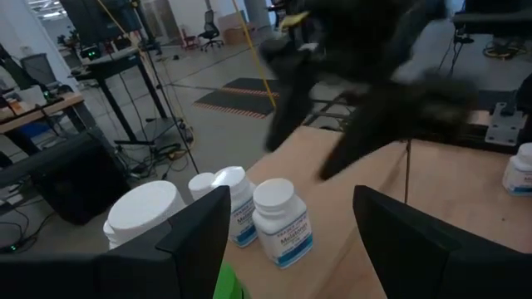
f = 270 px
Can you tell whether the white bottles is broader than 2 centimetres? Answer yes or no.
yes
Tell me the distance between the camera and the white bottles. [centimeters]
24.7 centimetres
